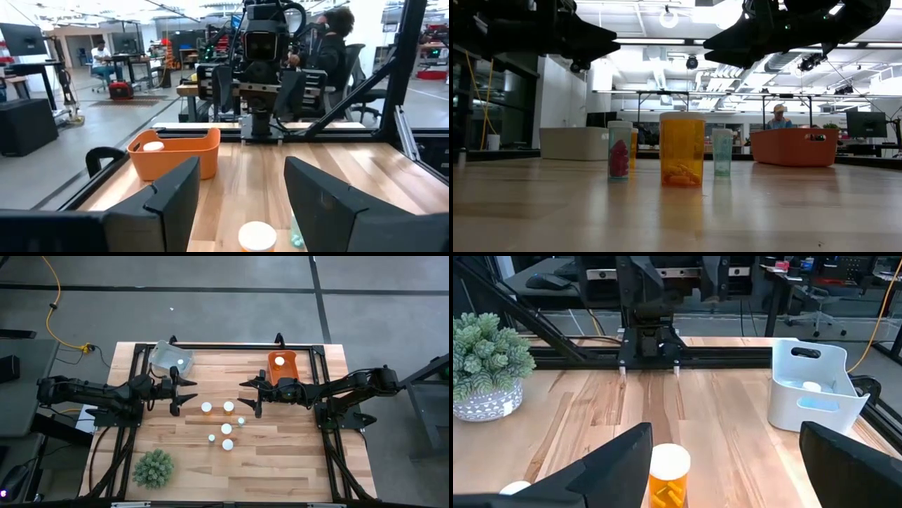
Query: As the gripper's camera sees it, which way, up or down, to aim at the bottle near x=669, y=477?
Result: down
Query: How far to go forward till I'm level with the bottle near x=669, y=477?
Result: 5.3 inches
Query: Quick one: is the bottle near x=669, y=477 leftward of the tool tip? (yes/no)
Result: yes
